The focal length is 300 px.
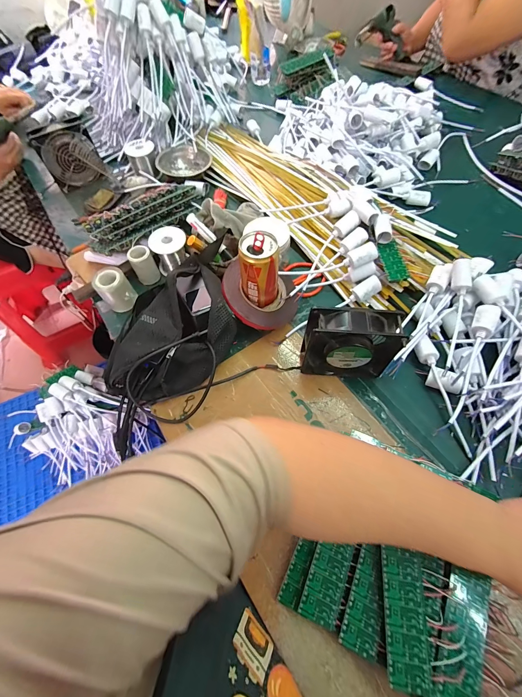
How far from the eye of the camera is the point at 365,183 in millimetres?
652

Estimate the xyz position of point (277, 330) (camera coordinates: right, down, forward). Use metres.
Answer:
(0.029, -0.030, 0.501)

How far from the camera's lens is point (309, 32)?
3.619 feet

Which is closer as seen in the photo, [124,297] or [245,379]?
[245,379]

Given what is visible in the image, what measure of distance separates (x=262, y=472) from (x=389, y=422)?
0.956 feet

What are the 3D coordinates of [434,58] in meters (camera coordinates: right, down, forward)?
(0.555, -0.927, 0.944)

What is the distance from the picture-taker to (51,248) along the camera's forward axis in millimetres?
981

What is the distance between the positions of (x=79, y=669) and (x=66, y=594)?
2.8 centimetres

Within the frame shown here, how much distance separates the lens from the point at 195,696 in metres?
0.21

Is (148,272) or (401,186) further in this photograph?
(401,186)

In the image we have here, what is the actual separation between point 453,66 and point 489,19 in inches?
6.89

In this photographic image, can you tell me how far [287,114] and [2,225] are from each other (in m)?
0.91

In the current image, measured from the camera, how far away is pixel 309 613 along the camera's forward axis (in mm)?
307

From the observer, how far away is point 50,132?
64.7cm

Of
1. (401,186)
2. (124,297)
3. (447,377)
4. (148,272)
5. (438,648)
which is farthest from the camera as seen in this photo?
(401,186)

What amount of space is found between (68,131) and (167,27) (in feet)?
1.05

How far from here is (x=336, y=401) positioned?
1.449ft

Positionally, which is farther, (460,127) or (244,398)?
(460,127)

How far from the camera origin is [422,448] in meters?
0.41

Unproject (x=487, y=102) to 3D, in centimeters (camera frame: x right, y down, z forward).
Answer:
(67.6, -73.5, 88.3)

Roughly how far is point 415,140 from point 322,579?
34.88 inches

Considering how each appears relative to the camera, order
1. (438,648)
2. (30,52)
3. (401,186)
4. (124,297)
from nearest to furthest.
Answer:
(438,648) → (124,297) → (401,186) → (30,52)

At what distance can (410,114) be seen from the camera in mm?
711
